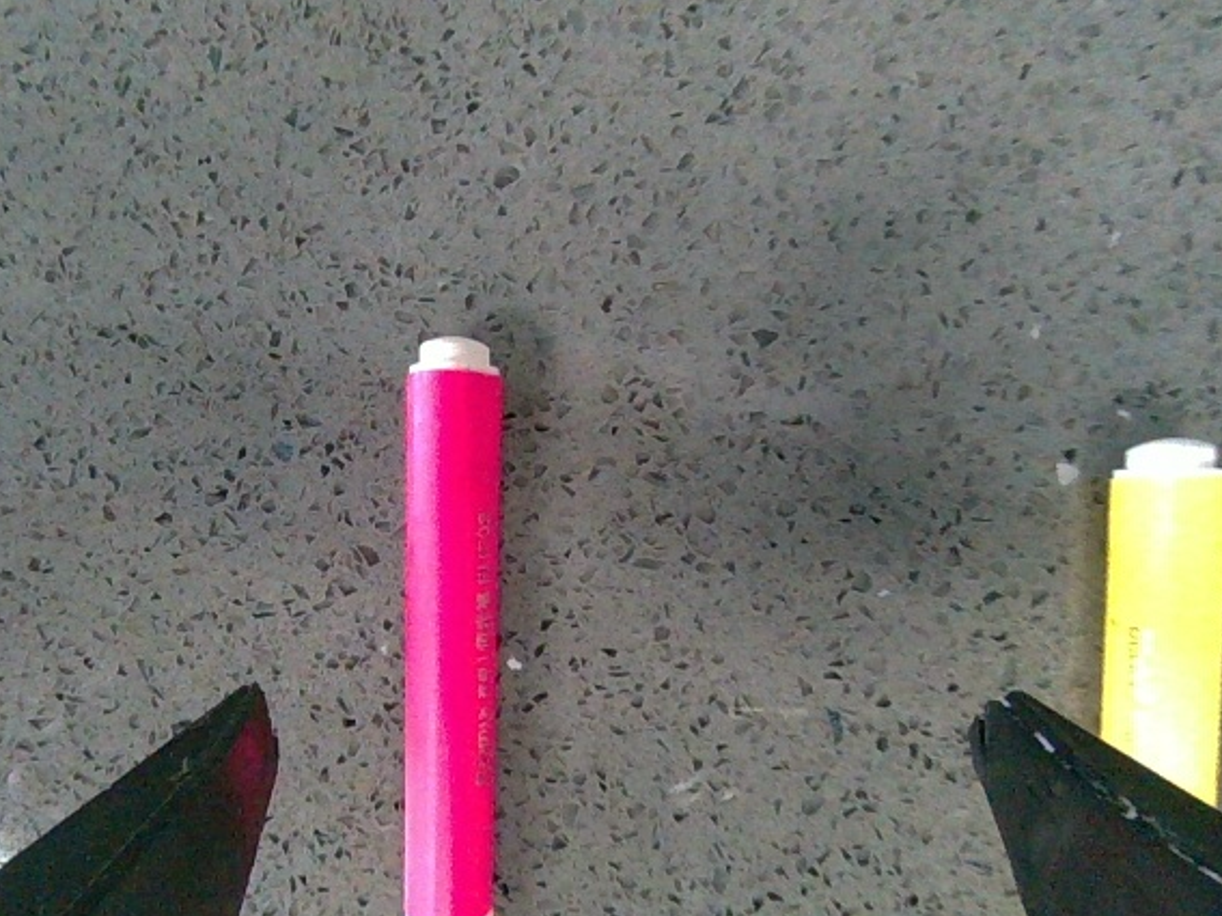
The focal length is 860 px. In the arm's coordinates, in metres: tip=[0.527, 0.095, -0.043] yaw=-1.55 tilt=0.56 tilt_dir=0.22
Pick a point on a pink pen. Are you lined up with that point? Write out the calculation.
Pink pen: pixel (455, 382)
Spot straight below the gripper: (619, 658)
Gap right in the picture ≈ -0.027 m
Gap up in the picture ≈ 0.047 m
Picture right, in the arm's axes = (cos(yaw), sin(yaw)) = (cos(-1.55), sin(-1.55)) = (0.021, -1.000)
Picture up, in the arm's axes = (-sin(yaw), cos(yaw)) = (1.000, 0.021)
Move = gap right · picture right + gap up · picture up = -0.027 · (0.021, -1.000) + 0.047 · (1.000, 0.021) = (0.046, 0.028) m
New position = tip + move = (0.527, 0.095) + (0.046, 0.028) = (0.573, 0.123) m
Distance to move = √(0.046² + 0.028²) = 0.054 m
Lined up (within 0.02 m)? 0.054 ≥ 0.02, so no
